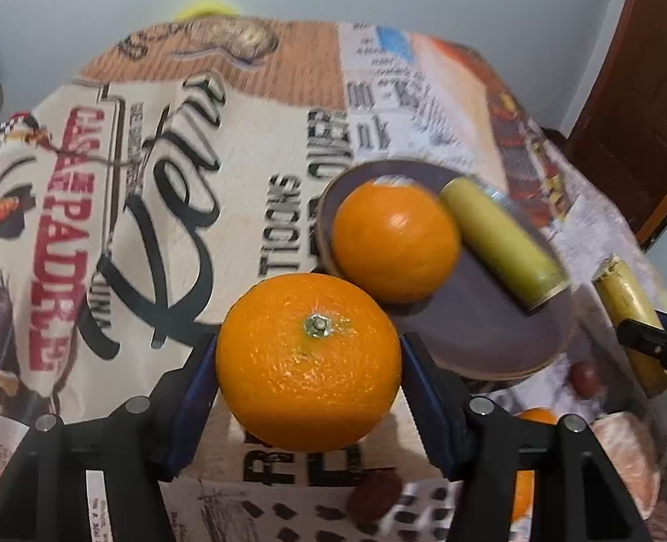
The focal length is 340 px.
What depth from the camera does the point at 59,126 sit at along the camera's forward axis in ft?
0.675

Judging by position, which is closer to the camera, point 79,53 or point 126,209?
point 126,209

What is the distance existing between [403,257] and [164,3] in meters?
1.213

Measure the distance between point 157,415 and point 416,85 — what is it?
43.0 centimetres

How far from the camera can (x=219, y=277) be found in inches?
7.29

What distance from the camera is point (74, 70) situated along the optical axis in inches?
31.26

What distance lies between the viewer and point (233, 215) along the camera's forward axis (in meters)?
0.218

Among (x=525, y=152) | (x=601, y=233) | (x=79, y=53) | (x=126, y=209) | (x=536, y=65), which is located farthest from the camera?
(x=536, y=65)

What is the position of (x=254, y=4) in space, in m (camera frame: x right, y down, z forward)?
(-0.254, -0.907, 0.868)

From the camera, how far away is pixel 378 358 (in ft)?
0.323

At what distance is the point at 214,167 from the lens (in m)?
0.240

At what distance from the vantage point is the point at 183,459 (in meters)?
0.068

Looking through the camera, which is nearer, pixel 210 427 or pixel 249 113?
pixel 210 427

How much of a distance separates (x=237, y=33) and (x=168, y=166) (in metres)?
0.295

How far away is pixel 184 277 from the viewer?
18.0 cm

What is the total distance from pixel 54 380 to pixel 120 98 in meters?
0.274

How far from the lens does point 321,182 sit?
0.254 metres

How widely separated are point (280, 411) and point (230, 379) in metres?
0.018

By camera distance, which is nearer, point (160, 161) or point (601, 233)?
point (160, 161)

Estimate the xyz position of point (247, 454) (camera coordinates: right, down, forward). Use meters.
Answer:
(-0.037, 0.084, 0.135)

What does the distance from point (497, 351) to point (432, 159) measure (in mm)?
201

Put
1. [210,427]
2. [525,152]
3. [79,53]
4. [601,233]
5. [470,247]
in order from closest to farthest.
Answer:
[210,427], [470,247], [601,233], [525,152], [79,53]

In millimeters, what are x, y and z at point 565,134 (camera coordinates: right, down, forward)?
(1561, -864, 1720)
